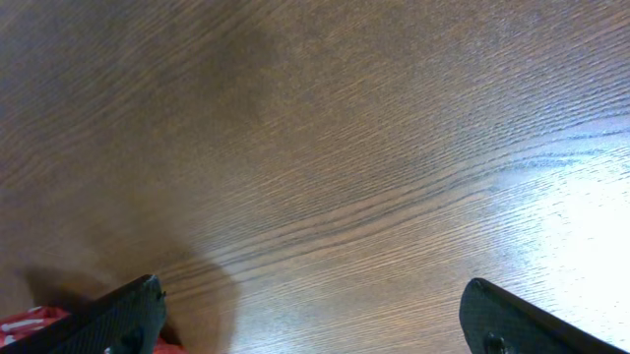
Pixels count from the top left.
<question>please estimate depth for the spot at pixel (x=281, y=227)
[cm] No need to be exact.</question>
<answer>Its depth is about 26 centimetres.</answer>
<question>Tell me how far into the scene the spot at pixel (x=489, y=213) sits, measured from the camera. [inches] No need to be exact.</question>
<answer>That's 9 inches.</answer>
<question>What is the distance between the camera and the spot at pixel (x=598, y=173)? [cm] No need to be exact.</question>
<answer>Close to 20 centimetres.</answer>
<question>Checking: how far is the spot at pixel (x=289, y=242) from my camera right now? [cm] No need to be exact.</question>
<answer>Close to 26 centimetres.</answer>
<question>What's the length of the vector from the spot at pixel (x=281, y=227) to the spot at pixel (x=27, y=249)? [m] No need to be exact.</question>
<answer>Just about 0.29 metres.</answer>
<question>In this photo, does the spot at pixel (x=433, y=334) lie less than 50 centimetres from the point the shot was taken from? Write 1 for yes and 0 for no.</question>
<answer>1</answer>
